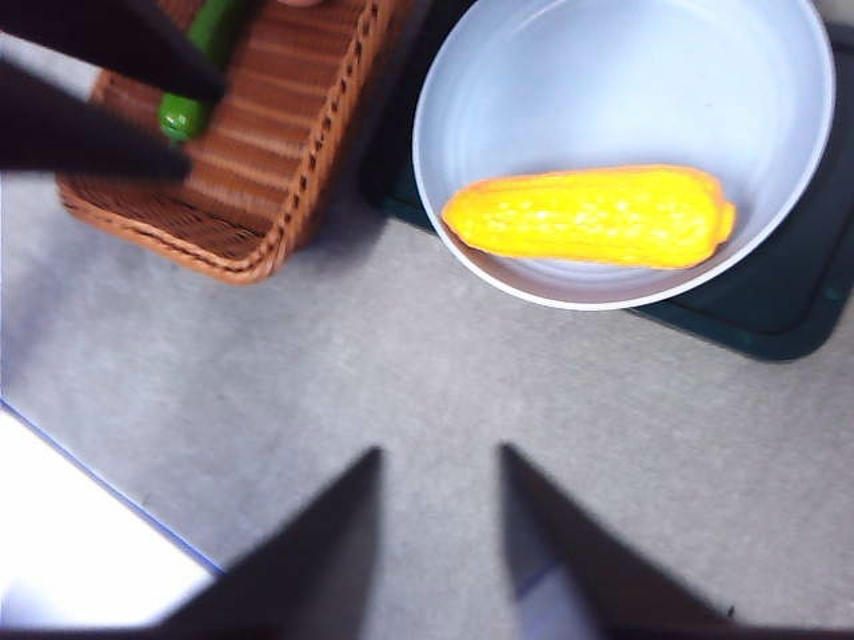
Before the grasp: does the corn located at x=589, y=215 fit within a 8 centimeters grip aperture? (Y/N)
Y
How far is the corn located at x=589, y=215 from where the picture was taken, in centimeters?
Close to 27.9 centimeters.
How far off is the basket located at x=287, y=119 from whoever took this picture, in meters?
It's about 0.392 meters away.
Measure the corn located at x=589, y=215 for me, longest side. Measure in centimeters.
13.9 centimeters end to end.
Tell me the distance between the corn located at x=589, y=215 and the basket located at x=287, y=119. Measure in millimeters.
Best guess: 218 millimeters.
